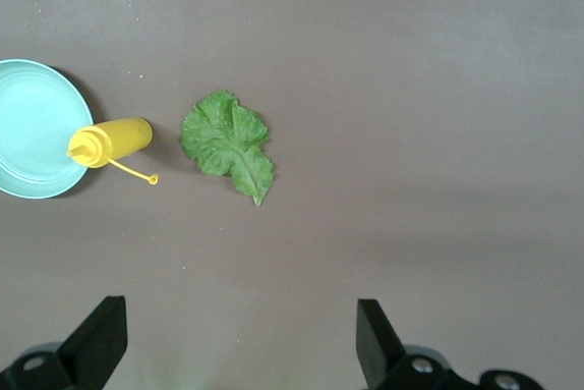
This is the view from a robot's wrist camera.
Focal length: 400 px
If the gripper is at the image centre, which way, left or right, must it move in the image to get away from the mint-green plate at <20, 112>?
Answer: right
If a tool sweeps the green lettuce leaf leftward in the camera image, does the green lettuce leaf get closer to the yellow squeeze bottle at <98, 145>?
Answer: yes
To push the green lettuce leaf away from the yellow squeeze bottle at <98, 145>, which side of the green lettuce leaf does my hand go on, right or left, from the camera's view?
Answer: left
